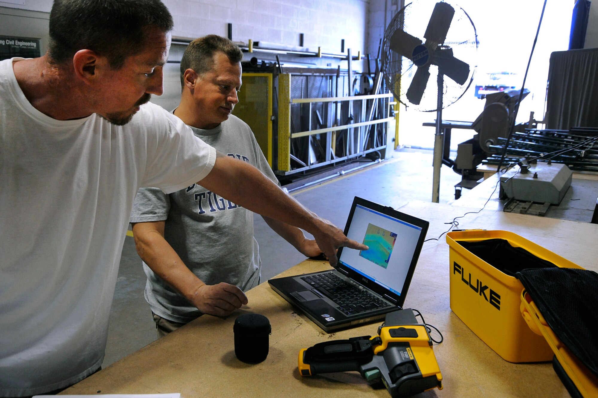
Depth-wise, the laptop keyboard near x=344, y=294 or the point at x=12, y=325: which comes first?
The point at x=12, y=325
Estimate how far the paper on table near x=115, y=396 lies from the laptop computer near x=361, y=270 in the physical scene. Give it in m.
0.598m
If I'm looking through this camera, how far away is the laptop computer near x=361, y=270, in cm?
141.1cm
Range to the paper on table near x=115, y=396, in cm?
106.7cm
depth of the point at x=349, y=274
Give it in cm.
144.2cm
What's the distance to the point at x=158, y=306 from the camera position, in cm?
151.7cm
